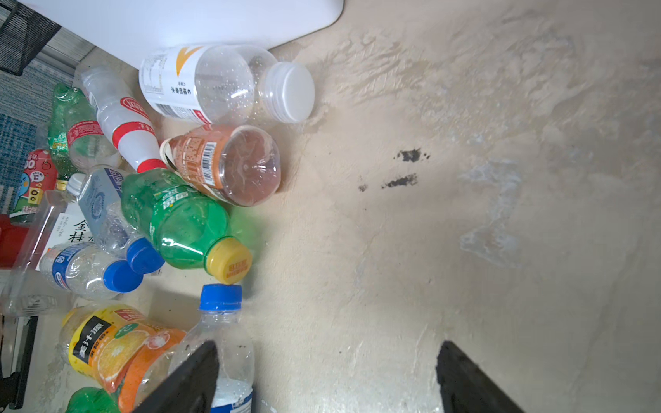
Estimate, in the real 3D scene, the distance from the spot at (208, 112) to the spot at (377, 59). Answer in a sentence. The spot at (208, 112) and the spot at (377, 59) are 0.15 metres apart.
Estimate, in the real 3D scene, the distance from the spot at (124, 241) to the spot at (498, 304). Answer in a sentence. The spot at (124, 241) and the spot at (498, 304) are 0.33 metres apart.
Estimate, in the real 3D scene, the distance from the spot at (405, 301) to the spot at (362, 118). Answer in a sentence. The spot at (405, 301) and the spot at (362, 118) are 0.13 metres apart.
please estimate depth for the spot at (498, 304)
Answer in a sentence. The spot at (498, 304) lies at roughly 0.14 metres from the camera.
